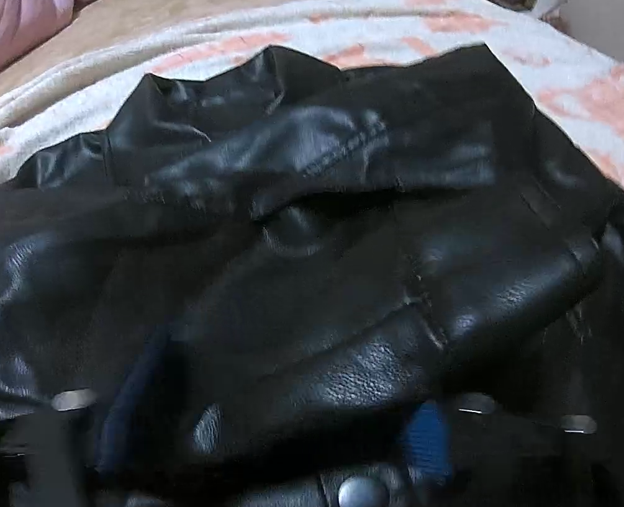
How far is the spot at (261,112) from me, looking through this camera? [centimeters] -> 25 cm
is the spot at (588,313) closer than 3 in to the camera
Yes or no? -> No
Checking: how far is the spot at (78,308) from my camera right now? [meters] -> 0.14 m
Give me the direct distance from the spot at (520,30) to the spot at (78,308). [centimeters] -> 59 cm
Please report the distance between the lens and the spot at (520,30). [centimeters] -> 42 cm
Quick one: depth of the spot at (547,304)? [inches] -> 4 in
